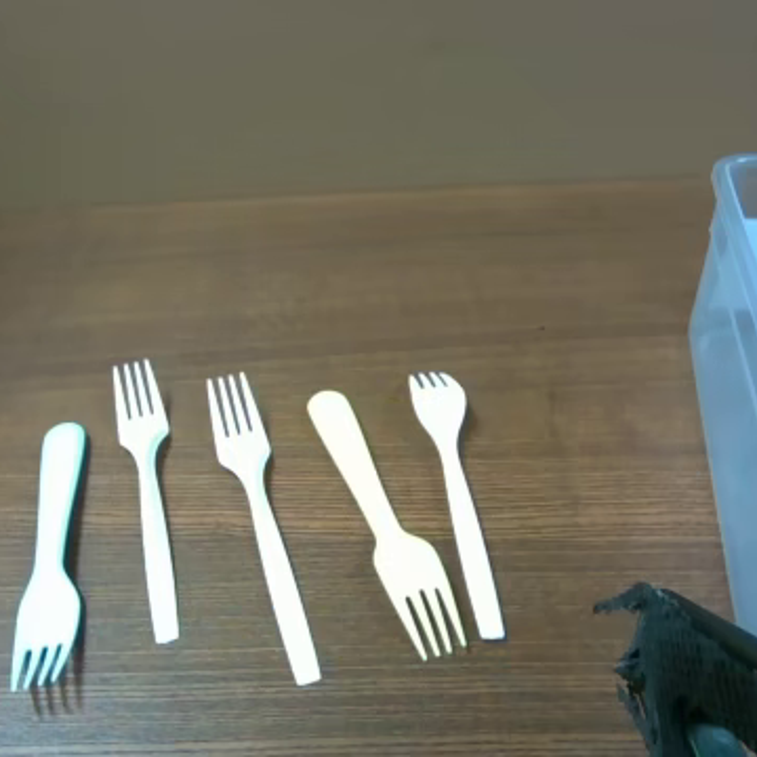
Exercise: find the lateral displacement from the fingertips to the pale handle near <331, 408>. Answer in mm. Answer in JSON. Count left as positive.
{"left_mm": -11}

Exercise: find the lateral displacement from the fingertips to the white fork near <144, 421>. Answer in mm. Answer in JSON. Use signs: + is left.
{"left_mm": 92}

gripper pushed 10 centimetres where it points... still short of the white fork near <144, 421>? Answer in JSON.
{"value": true}

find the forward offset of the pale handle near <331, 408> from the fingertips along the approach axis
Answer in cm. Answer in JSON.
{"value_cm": 25.5}

